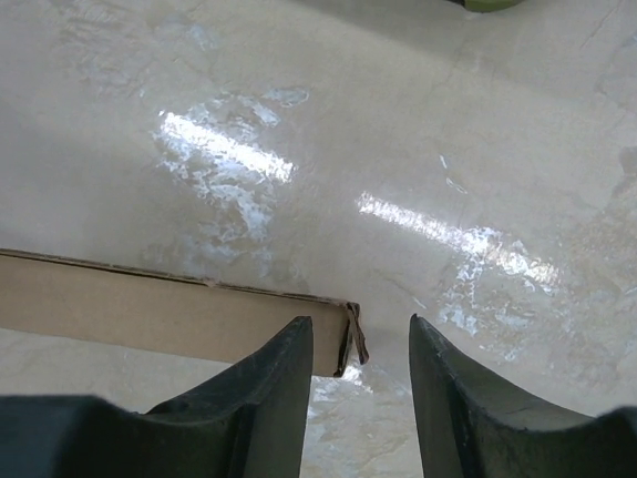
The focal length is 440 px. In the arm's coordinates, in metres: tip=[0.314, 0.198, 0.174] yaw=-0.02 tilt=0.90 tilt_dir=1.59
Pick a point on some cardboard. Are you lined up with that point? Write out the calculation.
Cardboard: pixel (55, 296)
Spot straight below the gripper: (373, 303)
Offset right in the picture ~ -0.126 m
Offset up in the picture ~ 0.008 m
Picture right, in the arm's axes = (cos(yaw), sin(yaw)) = (cos(-0.02), sin(-0.02)) = (1.000, -0.020)
Picture up, in the arm's axes = (-sin(yaw), cos(yaw)) = (0.020, 1.000)
Move = offset right * picture right + offset up * picture up = -0.126 * (1.000, -0.020) + 0.008 * (0.020, 1.000) = (-0.126, 0.011) m
New position = tip + move = (0.314, 0.198) + (-0.126, 0.011) = (0.188, 0.209) m
Length of the move = sqrt((-0.126)**2 + 0.011**2) = 0.126 m
Lined up (within 0.02 m)? 0.126 >= 0.02, so no
